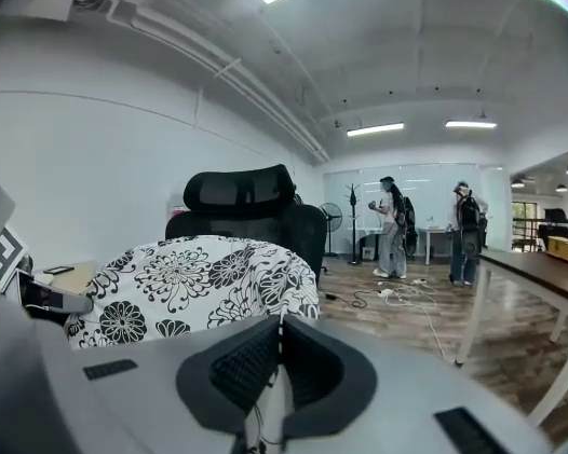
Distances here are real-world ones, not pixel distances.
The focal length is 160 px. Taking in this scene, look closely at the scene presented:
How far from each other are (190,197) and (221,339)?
0.516m

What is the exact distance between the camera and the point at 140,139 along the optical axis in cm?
97.8

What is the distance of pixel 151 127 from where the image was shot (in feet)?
3.377

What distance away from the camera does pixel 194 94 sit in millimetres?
1337

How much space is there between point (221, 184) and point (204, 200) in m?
0.074

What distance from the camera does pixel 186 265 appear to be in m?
0.203

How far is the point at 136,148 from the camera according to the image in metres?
0.966

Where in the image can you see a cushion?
(274, 390)

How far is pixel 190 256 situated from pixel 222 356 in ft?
0.642

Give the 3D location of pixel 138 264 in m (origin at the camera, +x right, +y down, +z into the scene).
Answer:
(-0.220, 0.055, 0.193)

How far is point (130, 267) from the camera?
0.605ft

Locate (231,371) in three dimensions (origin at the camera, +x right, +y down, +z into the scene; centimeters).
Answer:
(-2.4, 6.7, 5.8)

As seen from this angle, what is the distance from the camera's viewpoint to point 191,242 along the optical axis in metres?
0.236

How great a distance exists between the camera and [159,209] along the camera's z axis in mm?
1190

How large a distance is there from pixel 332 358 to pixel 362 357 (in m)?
0.014
